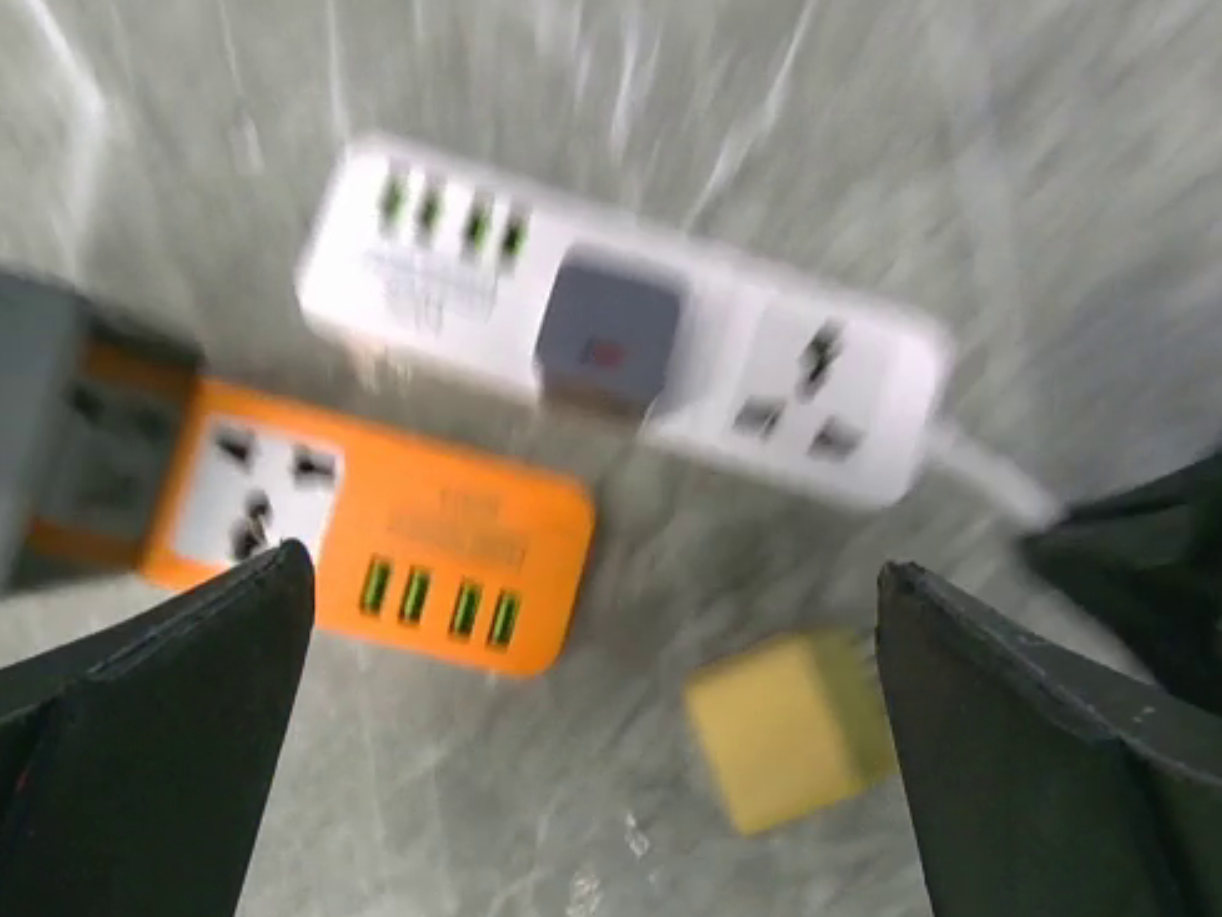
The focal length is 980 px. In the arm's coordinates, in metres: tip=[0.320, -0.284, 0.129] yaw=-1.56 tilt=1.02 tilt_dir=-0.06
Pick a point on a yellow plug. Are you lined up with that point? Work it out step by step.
Yellow plug: pixel (788, 715)
Spot straight below the gripper: (565, 583)
Error right in the image ≈ 0.056 m
Error up in the image ≈ -0.032 m
Image right, in the arm's axes = (cos(yaw), sin(yaw)) = (cos(-1.56), sin(-1.56)) = (0.011, -1.000)
Image up, in the arm's axes = (-sin(yaw), cos(yaw)) = (1.000, 0.011)
Move = error right · image right + error up · image up = 0.056 · (0.011, -1.000) + (-0.032) · (1.000, 0.011) = (-0.031, -0.056) m
Goal = tip + move = (0.320, -0.284) + (-0.031, -0.056) = (0.289, -0.340) m
Length of the move = √((-0.031)² + (-0.056)²) = 0.064 m
Lined up (within 0.02 m)? 0.064 ≥ 0.02, so no
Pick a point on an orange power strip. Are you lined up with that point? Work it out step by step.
Orange power strip: pixel (448, 548)
Spot straight below the gripper: (565, 583)
Error right in the image ≈ -0.028 m
Error up in the image ≈ 0.008 m
Image right, in the arm's axes = (cos(yaw), sin(yaw)) = (cos(-1.56), sin(-1.56)) = (0.011, -1.000)
Image up, in the arm's axes = (-sin(yaw), cos(yaw)) = (1.000, 0.011)
Move = error right · image right + error up · image up = -0.028 · (0.011, -1.000) + 0.008 · (1.000, 0.011) = (0.008, 0.028) m
Goal = tip + move = (0.320, -0.284) + (0.008, 0.028) = (0.328, -0.256) m
Length of the move = √(0.008² + 0.028²) = 0.029 m
Lined up (within 0.02 m)? 0.029 ≥ 0.02, so no
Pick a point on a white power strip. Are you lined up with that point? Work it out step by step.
White power strip: pixel (803, 386)
Spot straight below the gripper: (565, 583)
Error right in the image ≈ 0.059 m
Error up in the image ≈ 0.050 m
Image right, in the arm's axes = (cos(yaw), sin(yaw)) = (cos(-1.56), sin(-1.56)) = (0.011, -1.000)
Image up, in the arm's axes = (-sin(yaw), cos(yaw)) = (1.000, 0.011)
Move = error right · image right + error up · image up = 0.059 · (0.011, -1.000) + 0.050 · (1.000, 0.011) = (0.051, -0.058) m
Goal = tip + move = (0.320, -0.284) + (0.051, -0.058) = (0.371, -0.342) m
Length of the move = √(0.051² + (-0.058)²) = 0.077 m
Lined up (within 0.02 m)? 0.077 ≥ 0.02, so no
